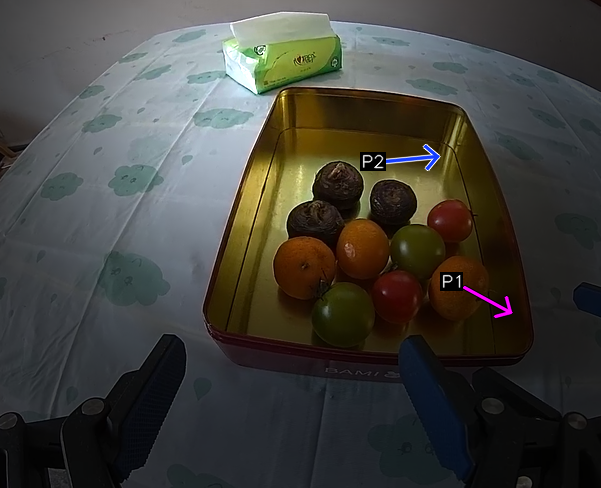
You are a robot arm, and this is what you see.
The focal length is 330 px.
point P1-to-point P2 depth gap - 0.128 m
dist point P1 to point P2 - 0.180 m
